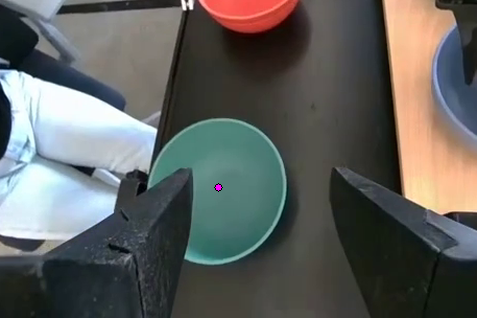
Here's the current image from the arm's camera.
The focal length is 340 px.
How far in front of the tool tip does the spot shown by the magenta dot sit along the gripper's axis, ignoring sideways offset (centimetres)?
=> 25.9 centimeters
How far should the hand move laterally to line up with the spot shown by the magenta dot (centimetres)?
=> left: 3.3 centimeters
